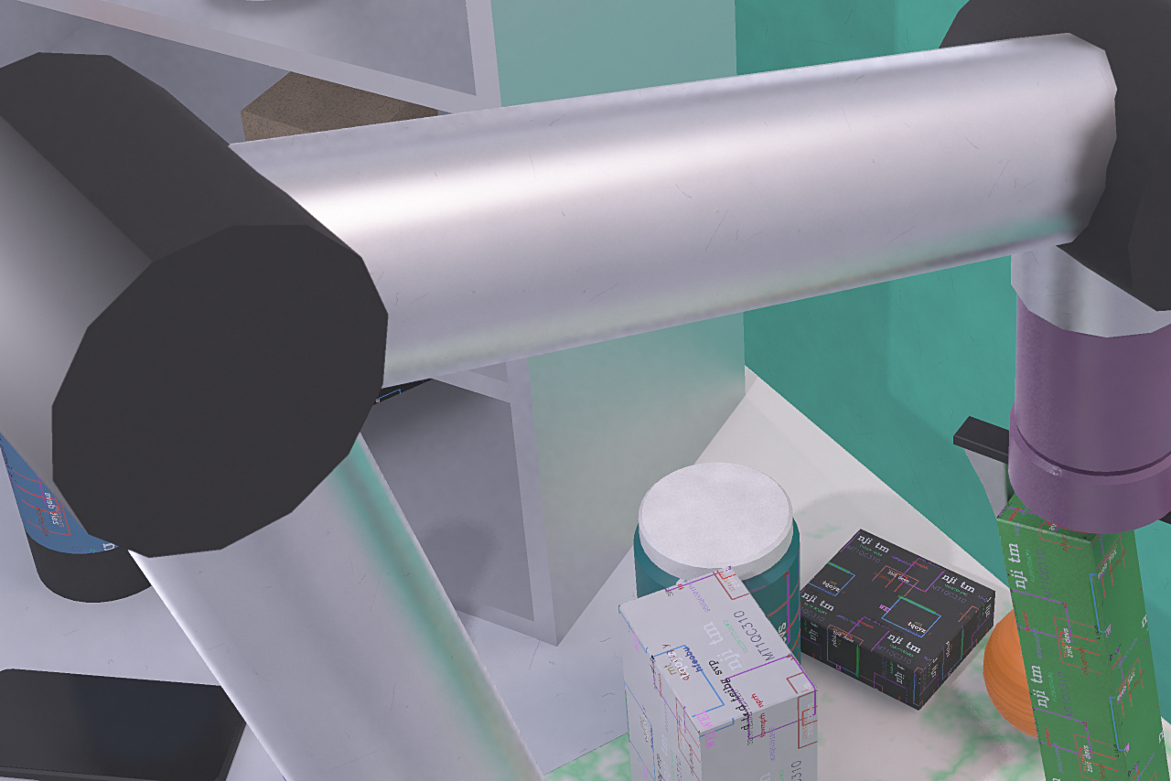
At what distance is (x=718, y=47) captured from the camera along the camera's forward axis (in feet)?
4.31

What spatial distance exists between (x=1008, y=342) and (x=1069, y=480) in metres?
0.70

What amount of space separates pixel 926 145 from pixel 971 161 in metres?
0.02

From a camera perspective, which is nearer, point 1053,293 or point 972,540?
point 1053,293

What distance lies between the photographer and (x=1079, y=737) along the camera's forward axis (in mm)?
1085

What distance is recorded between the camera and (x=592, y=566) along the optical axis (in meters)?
1.36

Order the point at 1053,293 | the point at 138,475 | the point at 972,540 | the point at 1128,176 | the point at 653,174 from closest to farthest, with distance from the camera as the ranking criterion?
the point at 138,475 < the point at 653,174 < the point at 1128,176 < the point at 1053,293 < the point at 972,540

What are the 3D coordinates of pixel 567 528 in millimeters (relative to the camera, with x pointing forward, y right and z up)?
(1310, -10, -76)

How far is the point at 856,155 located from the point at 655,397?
626 mm

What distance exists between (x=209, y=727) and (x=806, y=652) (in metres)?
0.33

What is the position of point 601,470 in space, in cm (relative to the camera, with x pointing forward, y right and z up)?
(133.0, 0.9, -4.5)

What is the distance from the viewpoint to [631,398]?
4.396ft

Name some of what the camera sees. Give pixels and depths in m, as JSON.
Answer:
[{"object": "box", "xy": [892, 618], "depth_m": 1.303}]

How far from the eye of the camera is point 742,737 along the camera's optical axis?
1.10m

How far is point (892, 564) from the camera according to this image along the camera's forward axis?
1335 mm

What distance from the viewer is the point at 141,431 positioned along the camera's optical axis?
0.60 m

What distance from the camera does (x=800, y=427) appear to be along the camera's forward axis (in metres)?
1.47

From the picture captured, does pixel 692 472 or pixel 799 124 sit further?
pixel 692 472
